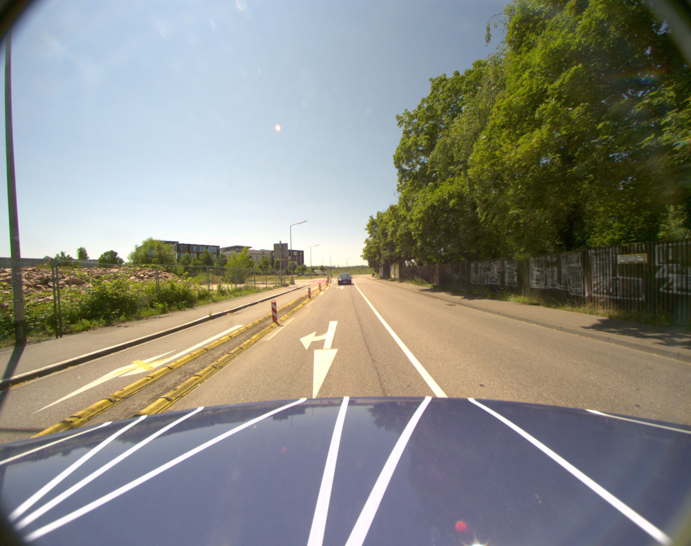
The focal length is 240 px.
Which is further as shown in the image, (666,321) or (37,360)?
(666,321)

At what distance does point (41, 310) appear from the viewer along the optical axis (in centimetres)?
721

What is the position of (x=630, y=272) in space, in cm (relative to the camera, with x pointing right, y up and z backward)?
(777, 10, -664)

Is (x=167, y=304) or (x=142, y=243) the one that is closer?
(x=167, y=304)

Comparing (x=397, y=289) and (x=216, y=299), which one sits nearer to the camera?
(x=216, y=299)

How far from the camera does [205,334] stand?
738 centimetres

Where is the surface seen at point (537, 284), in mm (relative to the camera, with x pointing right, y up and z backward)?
(7755, -347, -9864)

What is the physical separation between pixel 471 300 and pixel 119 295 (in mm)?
14860

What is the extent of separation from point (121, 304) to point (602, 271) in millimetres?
15767

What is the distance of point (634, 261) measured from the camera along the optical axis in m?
6.53

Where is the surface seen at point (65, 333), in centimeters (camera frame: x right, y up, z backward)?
(-764, -157, -658)

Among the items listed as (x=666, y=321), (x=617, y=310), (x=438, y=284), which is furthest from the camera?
(x=438, y=284)

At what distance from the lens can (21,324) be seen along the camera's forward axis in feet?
18.5

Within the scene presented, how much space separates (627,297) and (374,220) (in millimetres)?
39228

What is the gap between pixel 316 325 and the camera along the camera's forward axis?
26.0ft

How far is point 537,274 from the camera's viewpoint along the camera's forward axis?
9849mm

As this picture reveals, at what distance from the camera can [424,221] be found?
13.9m

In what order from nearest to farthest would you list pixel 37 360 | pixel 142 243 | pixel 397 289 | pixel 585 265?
pixel 37 360 → pixel 585 265 → pixel 397 289 → pixel 142 243

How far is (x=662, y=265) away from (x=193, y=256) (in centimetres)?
9053

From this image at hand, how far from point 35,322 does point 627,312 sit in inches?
626

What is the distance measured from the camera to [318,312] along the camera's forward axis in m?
10.8

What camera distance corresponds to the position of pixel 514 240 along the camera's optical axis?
9265 millimetres

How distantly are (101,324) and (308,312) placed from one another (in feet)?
22.2
